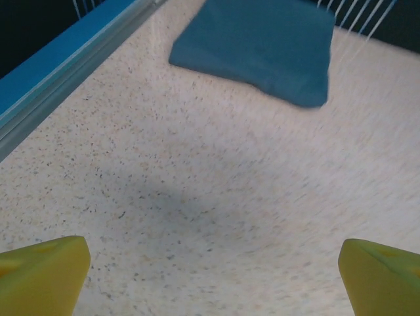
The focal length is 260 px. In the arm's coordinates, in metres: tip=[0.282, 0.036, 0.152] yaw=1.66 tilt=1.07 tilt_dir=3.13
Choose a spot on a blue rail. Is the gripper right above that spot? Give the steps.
Blue rail: at (59, 72)
Spot straight below the gripper: (183, 294)
Offset right in the picture ≈ -0.179 m
Offset up in the picture ≈ 0.249 m
Picture right, in the arm's axes = (cos(yaw), sin(yaw)) = (cos(1.66), sin(1.66)) = (-0.089, 0.996)
Picture up, in the arm's axes = (-sin(yaw), cos(yaw)) = (-0.996, -0.089)
Move = offset right × picture right + offset up × picture up = -0.179 × (-0.089, 0.996) + 0.249 × (-0.996, -0.089) = (-0.232, -0.200) m
New position = tip + move = (0.282, 0.036) + (-0.232, -0.200) = (0.050, -0.164) m
Distance to move = √((-0.232)² + (-0.200)²) = 0.306 m
Lined up (within 0.02 m)? 0.306 ≥ 0.02, so no
